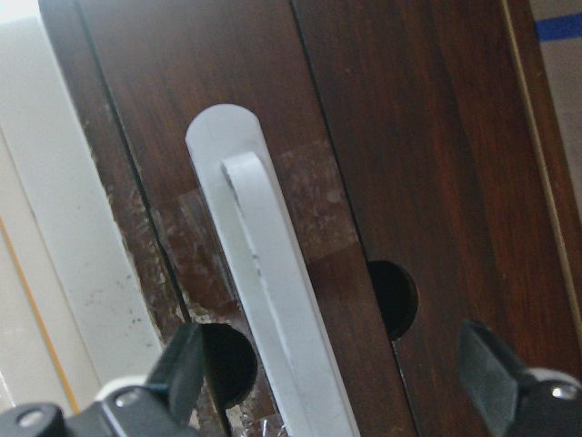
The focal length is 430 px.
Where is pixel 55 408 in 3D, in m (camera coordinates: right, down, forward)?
(-0.053, 0.042, 0.092)

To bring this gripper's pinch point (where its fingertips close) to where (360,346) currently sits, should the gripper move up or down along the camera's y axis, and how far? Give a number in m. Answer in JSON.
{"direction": "down", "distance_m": 0.019}

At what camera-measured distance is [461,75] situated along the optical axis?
0.634 ft

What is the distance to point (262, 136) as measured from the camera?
6.69 inches

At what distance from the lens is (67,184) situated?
0.535ft

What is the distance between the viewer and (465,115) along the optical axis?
0.640 feet

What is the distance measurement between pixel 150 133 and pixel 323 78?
74mm

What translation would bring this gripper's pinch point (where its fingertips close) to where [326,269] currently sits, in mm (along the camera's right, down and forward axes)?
(1, -16, 25)

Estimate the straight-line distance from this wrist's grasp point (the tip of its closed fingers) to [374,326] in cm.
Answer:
4.1

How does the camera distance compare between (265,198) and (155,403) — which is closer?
(155,403)

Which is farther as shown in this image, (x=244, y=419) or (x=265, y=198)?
(x=244, y=419)

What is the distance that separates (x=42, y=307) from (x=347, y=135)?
141 millimetres

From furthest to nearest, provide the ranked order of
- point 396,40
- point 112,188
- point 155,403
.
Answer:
1. point 396,40
2. point 112,188
3. point 155,403

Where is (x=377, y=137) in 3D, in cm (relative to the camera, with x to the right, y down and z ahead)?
(3.5, -3.5, 18.7)

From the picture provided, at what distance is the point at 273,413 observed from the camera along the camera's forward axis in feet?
0.592

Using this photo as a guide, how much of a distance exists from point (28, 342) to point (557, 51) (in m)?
0.256

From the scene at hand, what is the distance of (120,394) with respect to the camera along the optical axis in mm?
95

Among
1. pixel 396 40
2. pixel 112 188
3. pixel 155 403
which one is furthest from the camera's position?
pixel 396 40

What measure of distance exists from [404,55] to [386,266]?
3.67 inches

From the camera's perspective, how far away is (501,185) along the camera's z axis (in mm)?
201

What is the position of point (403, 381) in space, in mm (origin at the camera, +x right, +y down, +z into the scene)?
(49, 77, 198)

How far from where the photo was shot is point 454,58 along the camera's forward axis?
19.2 centimetres

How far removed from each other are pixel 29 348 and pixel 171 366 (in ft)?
0.298

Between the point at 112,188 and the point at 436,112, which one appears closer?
the point at 112,188

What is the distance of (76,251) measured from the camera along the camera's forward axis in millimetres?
166

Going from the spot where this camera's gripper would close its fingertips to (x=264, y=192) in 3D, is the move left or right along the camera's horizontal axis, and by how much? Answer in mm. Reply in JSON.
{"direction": "left", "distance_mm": 23}

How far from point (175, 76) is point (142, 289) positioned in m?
0.084
